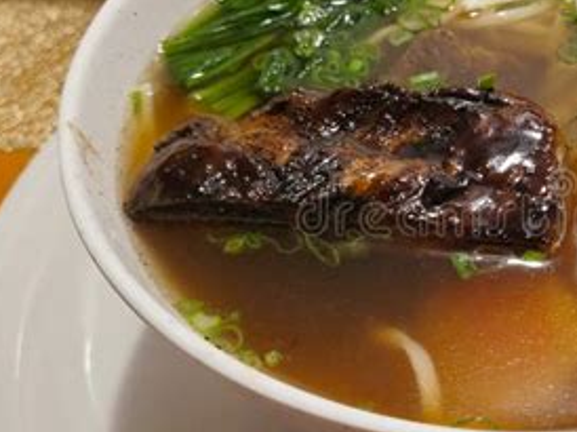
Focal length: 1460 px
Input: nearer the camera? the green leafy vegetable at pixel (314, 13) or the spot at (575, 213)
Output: spot at (575, 213)
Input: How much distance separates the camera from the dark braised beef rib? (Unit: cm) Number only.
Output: 32.6
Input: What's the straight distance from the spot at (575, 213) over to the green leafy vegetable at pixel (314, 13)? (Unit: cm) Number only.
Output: 10.1
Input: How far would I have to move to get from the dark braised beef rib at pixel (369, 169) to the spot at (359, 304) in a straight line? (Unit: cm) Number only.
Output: 3.0
